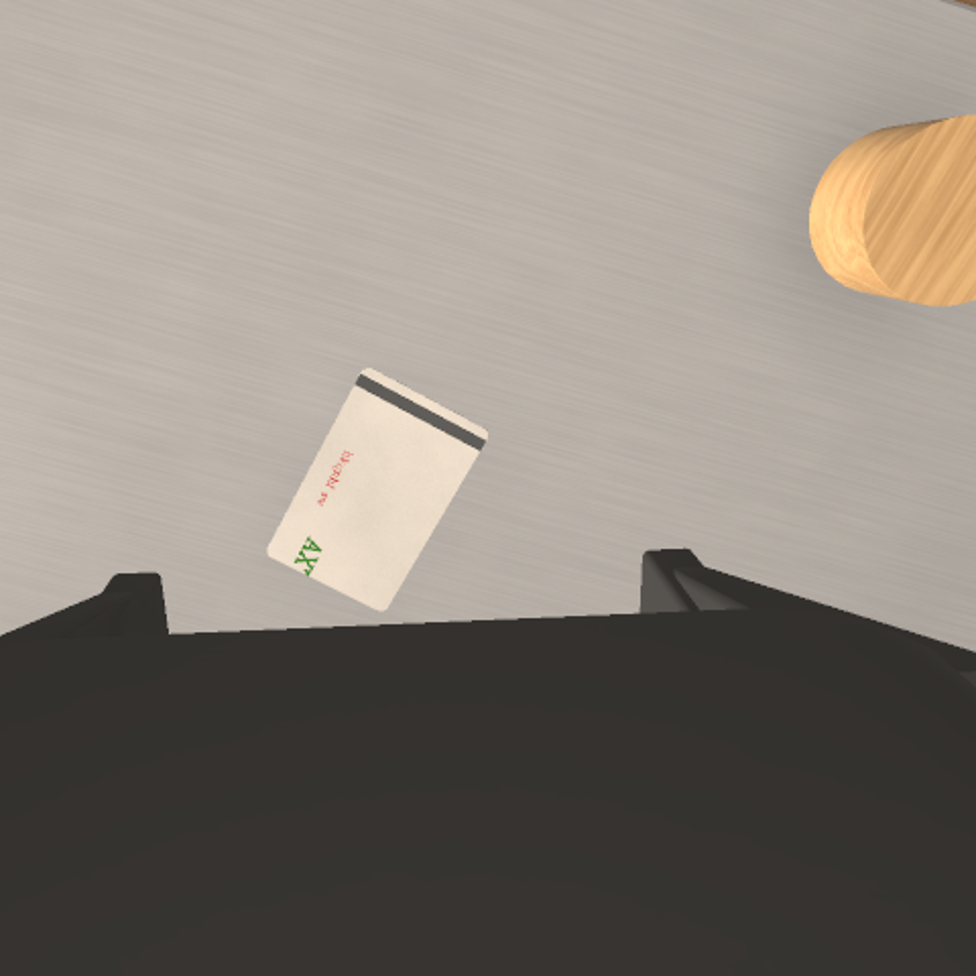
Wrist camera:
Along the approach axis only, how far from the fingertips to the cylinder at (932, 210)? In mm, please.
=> Approximately 173mm.
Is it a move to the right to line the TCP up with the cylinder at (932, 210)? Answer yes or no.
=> Yes.
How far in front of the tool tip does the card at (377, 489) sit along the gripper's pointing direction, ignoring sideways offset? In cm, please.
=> Approximately 21.5cm.
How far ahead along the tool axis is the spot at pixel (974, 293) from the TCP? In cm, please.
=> Approximately 17.3cm.
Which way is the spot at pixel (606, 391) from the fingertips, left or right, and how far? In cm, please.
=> 8.1cm right.
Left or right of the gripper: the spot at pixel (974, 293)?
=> Right.
